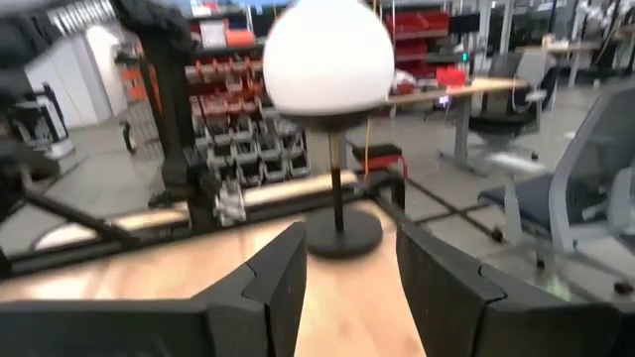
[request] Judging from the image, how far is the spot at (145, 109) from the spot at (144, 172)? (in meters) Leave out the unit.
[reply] 1.17
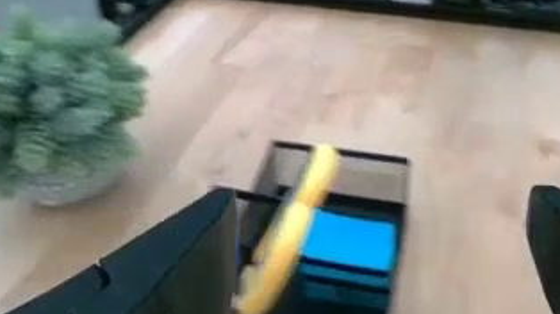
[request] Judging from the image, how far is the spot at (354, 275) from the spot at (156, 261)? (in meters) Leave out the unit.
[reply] 0.28
